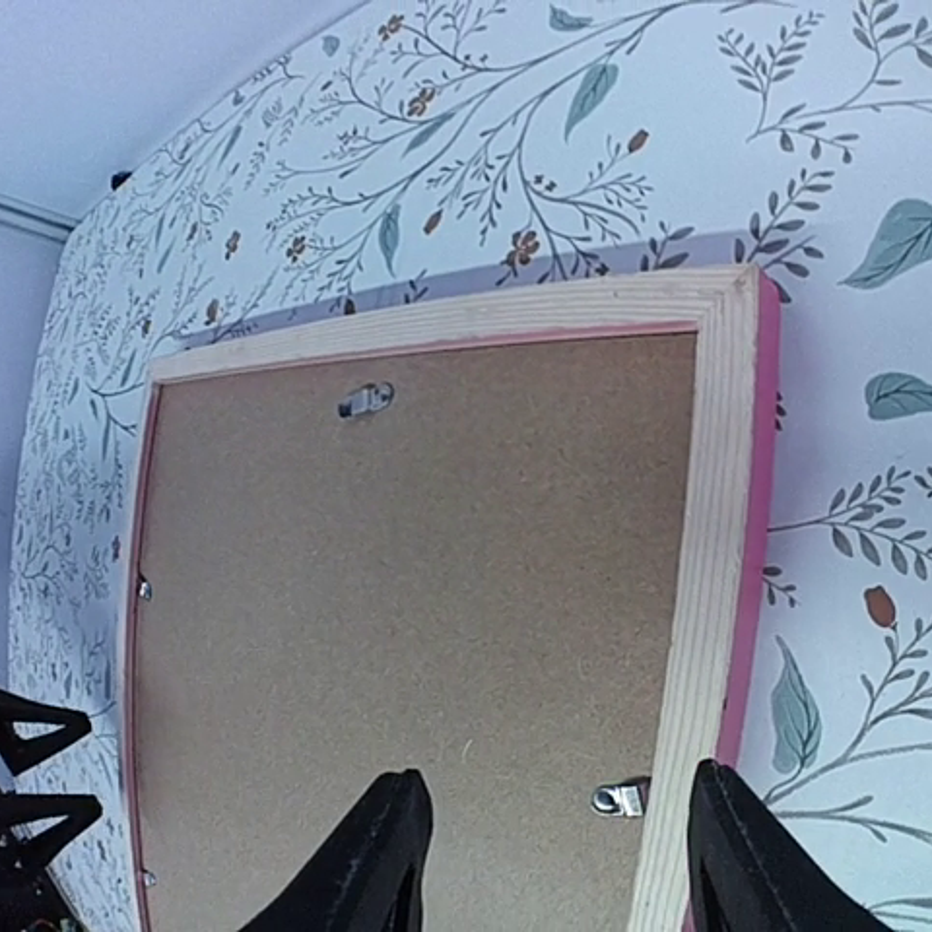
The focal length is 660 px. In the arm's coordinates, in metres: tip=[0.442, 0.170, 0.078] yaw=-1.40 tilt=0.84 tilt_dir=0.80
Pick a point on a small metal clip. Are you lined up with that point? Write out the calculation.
Small metal clip: pixel (622, 800)
Spot straight below the gripper: (692, 729)
Error right in the picture ≈ -0.020 m
Error up in the picture ≈ -0.021 m
Picture right, in the arm's axes = (cos(yaw), sin(yaw)) = (cos(-1.40), sin(-1.40)) = (0.170, -0.985)
Picture up, in the arm's axes = (-sin(yaw), cos(yaw)) = (0.985, 0.170)
Move = error right × picture right + error up × picture up = -0.020 × (0.170, -0.985) + (-0.021) × (0.985, 0.170) = (-0.024, 0.016) m
New position = tip + move = (0.442, 0.170) + (-0.024, 0.016) = (0.418, 0.186) m
Distance to move = √((-0.024)² + 0.016²) = 0.029 m
Lined up (within 0.02 m)? 0.029 ≥ 0.02, so no
